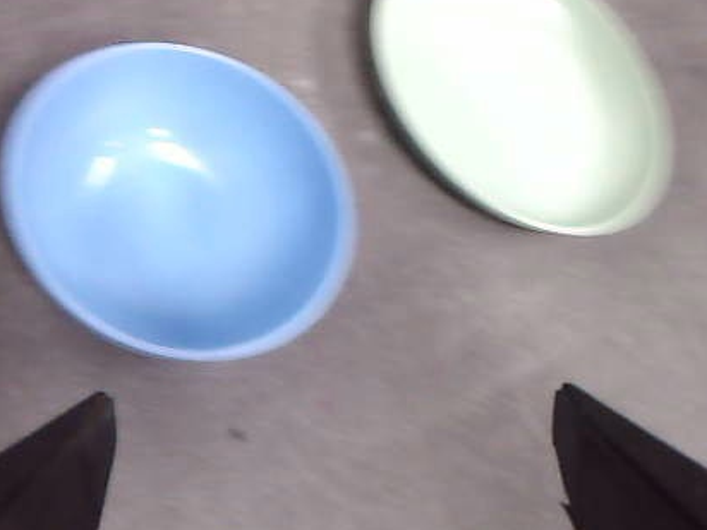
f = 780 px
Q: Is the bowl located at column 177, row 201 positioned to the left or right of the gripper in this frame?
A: left
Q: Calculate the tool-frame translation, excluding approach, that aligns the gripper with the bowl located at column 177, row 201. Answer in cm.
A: left 7.4 cm, down 4.4 cm
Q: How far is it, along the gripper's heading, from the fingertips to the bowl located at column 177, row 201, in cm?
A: 23.3 cm
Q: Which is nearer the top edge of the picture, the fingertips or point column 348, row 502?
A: the fingertips
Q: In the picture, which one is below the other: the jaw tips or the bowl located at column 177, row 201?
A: the jaw tips
